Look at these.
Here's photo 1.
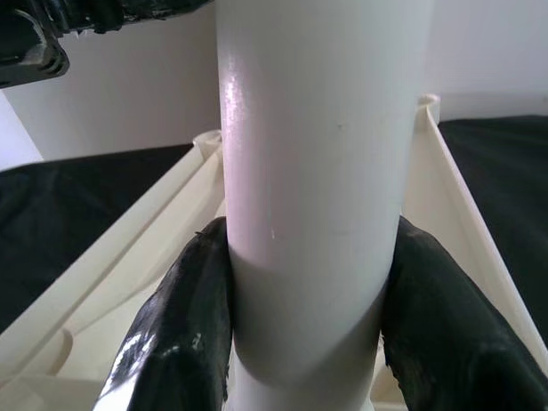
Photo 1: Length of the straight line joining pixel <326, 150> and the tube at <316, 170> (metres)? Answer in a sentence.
I'd say 0.004 m.
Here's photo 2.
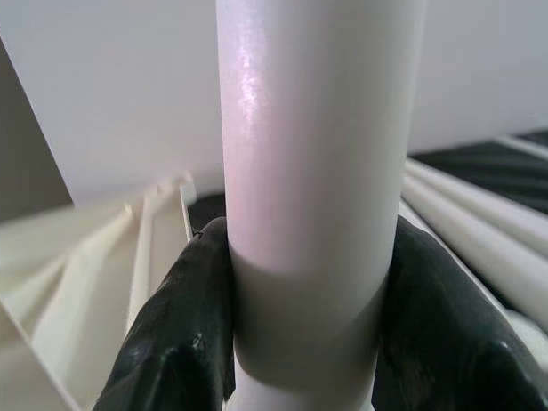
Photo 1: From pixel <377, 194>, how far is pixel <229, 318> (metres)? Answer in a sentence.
They're about 0.040 m apart.
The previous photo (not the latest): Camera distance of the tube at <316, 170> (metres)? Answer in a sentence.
It's roughly 0.062 m from the lens.
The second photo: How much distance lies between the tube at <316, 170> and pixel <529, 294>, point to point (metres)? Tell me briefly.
approx 0.282 m
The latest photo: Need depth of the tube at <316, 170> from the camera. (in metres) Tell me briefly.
0.060 m, roughly.
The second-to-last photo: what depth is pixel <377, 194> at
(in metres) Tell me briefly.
0.065 m or so.
